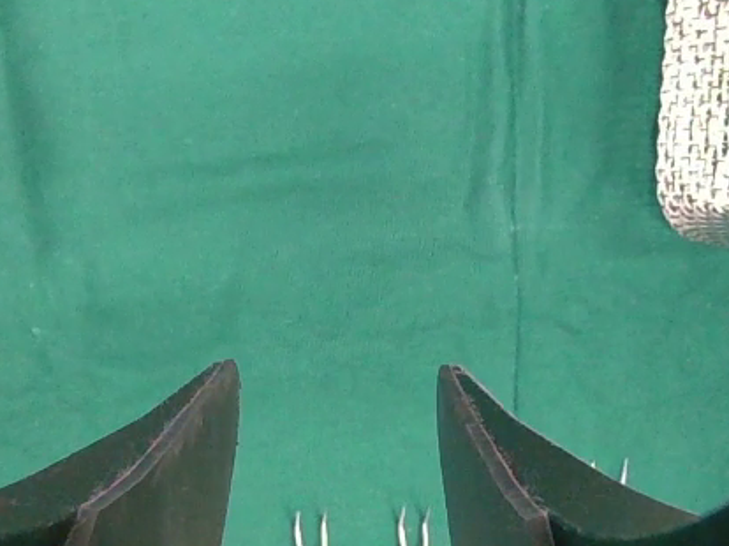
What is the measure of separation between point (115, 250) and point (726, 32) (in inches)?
8.98

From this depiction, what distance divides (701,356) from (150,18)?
10.66 inches

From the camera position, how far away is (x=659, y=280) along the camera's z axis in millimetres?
301

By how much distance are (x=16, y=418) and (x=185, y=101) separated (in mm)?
130

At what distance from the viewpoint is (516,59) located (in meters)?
0.266

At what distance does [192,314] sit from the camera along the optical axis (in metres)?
0.257

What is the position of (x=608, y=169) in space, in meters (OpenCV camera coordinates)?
(0.101, -0.042, 0.285)

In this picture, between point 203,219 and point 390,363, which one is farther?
point 390,363

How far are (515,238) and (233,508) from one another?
6.21 inches

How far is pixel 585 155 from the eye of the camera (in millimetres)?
281

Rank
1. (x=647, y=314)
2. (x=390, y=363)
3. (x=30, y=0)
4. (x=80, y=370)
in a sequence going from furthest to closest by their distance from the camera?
(x=647, y=314)
(x=390, y=363)
(x=80, y=370)
(x=30, y=0)

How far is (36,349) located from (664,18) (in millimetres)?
273

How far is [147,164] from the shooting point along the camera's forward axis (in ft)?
0.795

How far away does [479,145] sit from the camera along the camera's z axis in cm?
27.0

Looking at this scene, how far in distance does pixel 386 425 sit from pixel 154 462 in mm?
199

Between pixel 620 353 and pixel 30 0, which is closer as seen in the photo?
pixel 30 0

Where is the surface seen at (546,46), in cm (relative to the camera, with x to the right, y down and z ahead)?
(7.1, -8.7, 26.8)

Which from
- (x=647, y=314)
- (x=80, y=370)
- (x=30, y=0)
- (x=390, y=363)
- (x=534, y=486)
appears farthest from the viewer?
(x=647, y=314)

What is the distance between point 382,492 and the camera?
0.951ft

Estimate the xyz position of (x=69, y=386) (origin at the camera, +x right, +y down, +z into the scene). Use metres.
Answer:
(-0.108, 0.042, 0.251)

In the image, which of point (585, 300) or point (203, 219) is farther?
point (585, 300)

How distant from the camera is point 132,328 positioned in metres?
0.253

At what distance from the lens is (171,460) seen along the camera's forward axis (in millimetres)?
97
